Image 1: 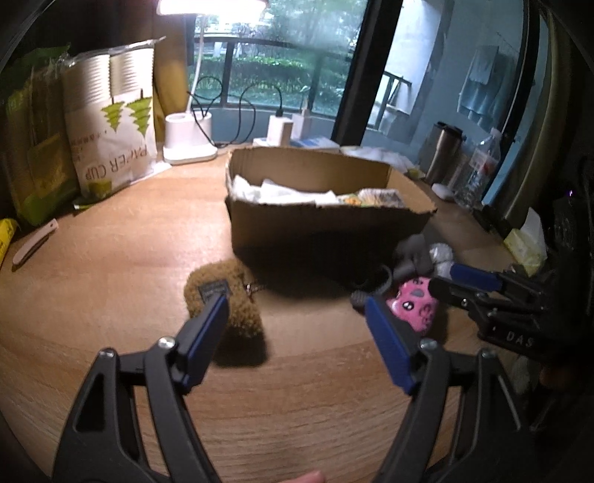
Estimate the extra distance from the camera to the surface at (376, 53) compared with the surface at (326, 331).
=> roughly 22.0 cm
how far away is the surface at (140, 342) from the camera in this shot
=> roughly 14.0 cm
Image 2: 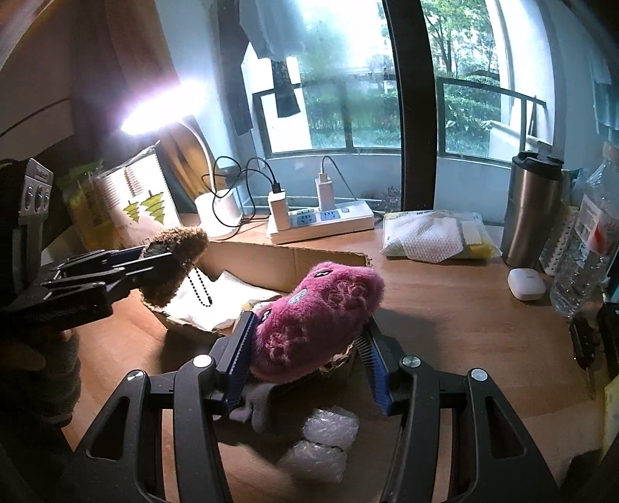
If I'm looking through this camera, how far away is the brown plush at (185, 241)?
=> roughly 16.8 cm
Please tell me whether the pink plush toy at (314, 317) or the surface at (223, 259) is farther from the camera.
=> the surface at (223, 259)
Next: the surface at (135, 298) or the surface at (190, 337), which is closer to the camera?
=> the surface at (190, 337)
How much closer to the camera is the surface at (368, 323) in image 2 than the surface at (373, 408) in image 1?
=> 3.8 cm
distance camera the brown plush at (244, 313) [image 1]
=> roughly 16.0 cm
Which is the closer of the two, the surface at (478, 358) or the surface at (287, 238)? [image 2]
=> the surface at (478, 358)
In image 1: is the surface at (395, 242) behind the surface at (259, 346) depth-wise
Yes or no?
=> yes
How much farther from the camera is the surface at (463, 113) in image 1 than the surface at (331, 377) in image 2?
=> 111.6 cm
